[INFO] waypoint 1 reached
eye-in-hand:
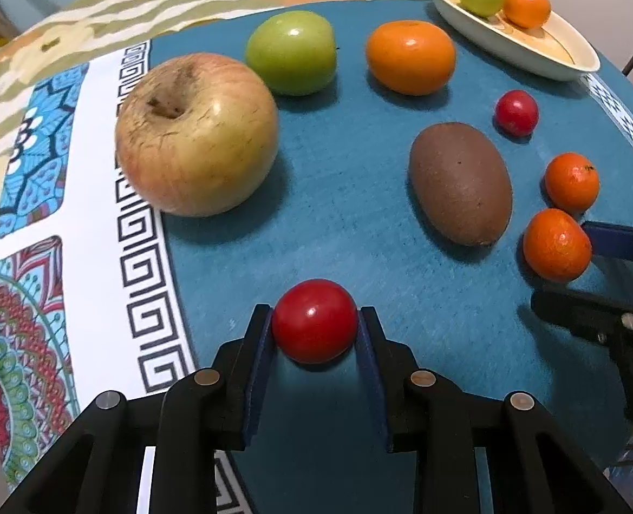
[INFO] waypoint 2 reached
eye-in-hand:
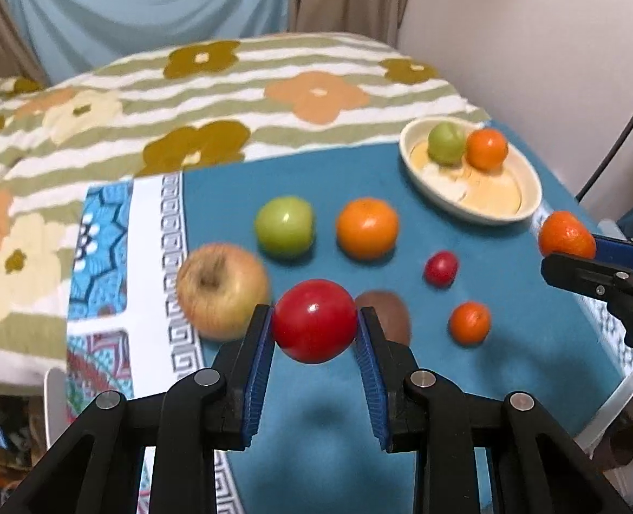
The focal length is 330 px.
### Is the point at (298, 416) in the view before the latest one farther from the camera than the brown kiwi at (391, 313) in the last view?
No

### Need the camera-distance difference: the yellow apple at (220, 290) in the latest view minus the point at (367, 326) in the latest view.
11.4 centimetres

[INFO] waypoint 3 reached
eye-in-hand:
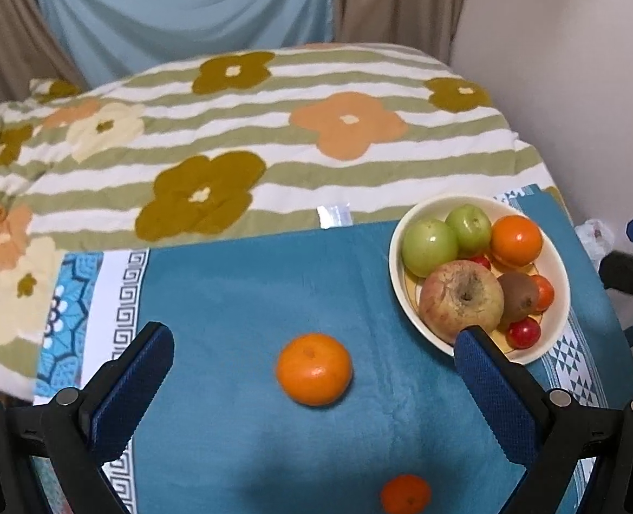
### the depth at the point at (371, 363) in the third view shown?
27.6 centimetres

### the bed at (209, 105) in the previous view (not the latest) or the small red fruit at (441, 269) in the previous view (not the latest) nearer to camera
The small red fruit

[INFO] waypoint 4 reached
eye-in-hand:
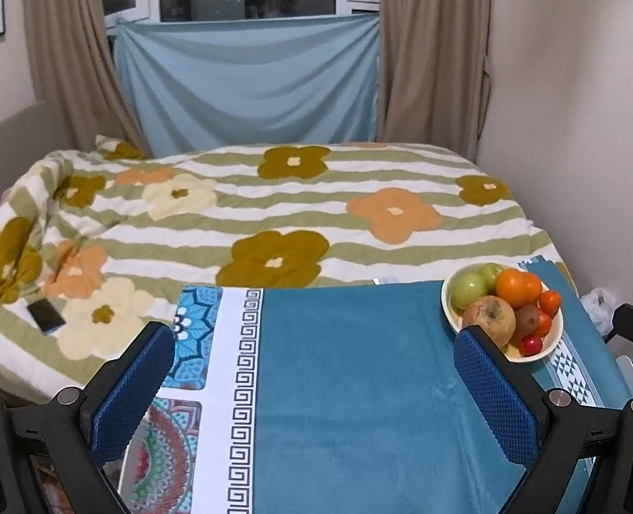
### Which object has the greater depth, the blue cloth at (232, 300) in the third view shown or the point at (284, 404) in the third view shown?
The blue cloth at (232, 300) in the third view shown

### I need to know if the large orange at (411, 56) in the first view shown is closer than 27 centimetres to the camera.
Yes

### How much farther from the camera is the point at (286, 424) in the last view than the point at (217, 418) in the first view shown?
26.9 centimetres

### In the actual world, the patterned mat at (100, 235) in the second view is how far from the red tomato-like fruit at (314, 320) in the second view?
30.4 centimetres

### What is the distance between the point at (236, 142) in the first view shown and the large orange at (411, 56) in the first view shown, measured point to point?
12.0 centimetres

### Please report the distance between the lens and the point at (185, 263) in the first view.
14.2 centimetres

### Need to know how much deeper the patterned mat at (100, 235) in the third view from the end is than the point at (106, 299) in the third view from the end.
4.0 centimetres

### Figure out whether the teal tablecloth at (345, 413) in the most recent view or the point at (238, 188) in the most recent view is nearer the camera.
The teal tablecloth at (345, 413) in the most recent view

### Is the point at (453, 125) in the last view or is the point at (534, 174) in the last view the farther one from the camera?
The point at (453, 125) in the last view

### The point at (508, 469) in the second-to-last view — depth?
21.0 centimetres

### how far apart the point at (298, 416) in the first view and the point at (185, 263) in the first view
8.2 centimetres

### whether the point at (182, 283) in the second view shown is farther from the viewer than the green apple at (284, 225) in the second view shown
No

